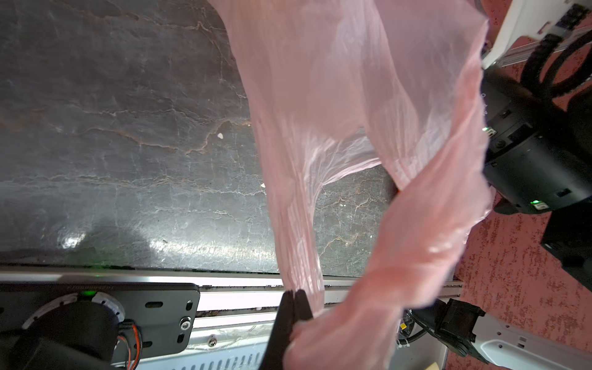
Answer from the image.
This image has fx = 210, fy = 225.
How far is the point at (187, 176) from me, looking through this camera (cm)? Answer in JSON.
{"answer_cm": 23.3}
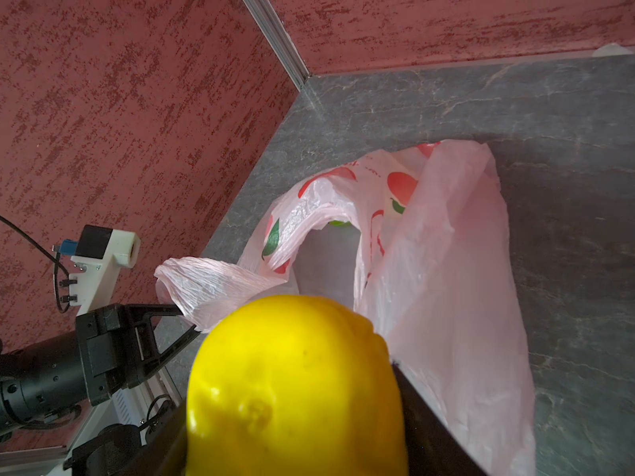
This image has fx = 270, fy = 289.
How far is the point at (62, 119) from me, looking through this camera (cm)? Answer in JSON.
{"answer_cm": 40.9}
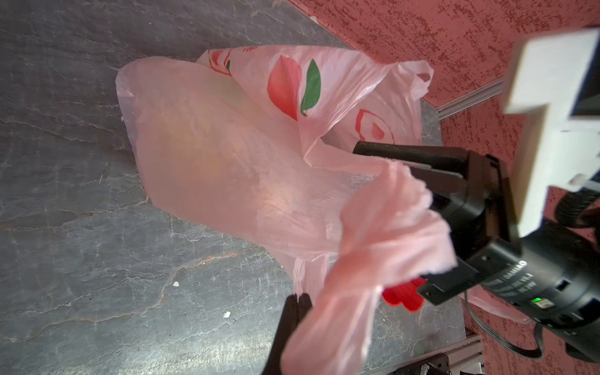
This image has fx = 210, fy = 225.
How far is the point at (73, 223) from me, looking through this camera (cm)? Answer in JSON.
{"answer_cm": 23.3}
